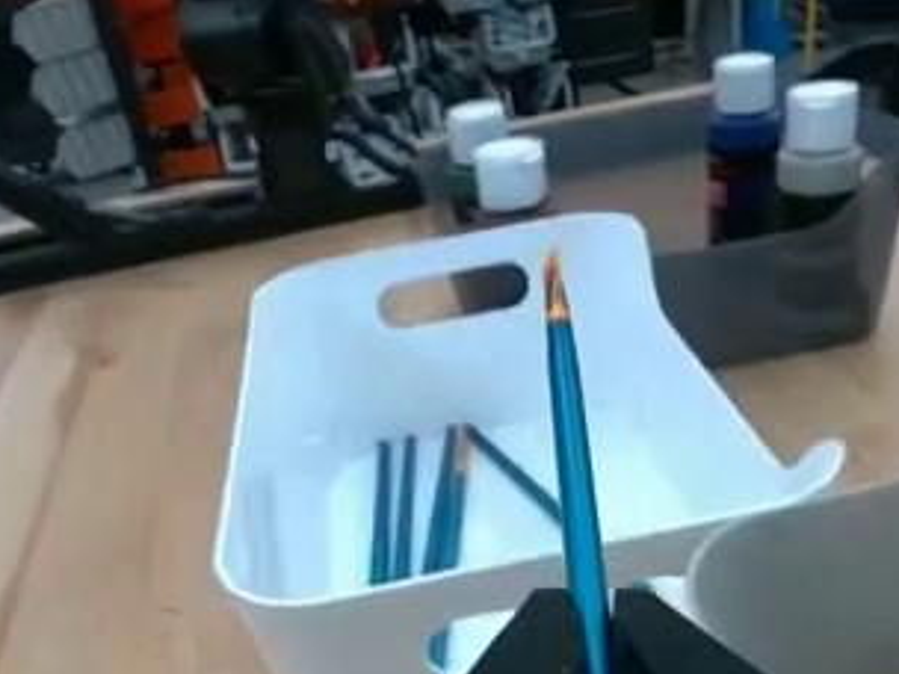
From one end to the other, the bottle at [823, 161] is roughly 5.5 cm.
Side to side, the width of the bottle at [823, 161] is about 3.2 cm.
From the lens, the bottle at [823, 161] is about 37.7 cm away.
